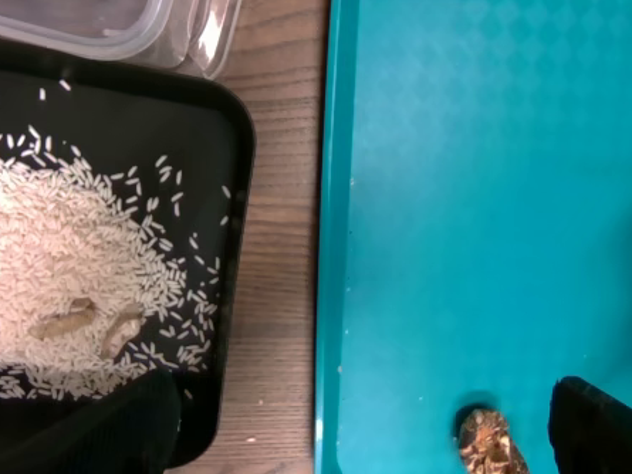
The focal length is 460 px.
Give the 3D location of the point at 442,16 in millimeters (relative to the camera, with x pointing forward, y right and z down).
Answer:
(241, 68, -120)

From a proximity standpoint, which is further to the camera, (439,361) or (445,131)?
(439,361)

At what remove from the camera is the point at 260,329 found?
10.54 inches

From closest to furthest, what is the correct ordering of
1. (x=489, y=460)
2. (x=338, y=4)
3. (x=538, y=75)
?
(x=338, y=4) → (x=538, y=75) → (x=489, y=460)

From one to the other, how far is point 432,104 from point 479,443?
20.5cm

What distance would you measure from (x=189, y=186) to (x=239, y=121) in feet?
0.139

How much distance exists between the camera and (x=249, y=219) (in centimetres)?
25.5

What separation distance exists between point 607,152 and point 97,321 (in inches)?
12.11

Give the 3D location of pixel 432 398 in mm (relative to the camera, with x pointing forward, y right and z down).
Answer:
(284, 73, 101)

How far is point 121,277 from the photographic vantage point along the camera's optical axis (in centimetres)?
25.1

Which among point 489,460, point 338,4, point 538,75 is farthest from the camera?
point 489,460

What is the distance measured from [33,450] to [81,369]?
21.5cm

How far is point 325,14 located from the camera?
238mm

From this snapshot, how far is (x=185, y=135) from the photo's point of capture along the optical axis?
0.241 meters

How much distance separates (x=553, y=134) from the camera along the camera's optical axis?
259 mm

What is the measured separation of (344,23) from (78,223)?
16.8 cm

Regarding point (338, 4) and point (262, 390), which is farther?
point (262, 390)

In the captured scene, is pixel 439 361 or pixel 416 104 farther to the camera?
pixel 439 361

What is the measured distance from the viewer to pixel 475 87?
0.250 metres

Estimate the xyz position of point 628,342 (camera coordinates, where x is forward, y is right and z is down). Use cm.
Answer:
(29.1, 21.2, 7.2)

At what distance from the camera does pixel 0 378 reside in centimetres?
25.6

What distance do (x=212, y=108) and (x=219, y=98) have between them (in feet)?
0.043

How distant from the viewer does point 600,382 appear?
0.294 metres
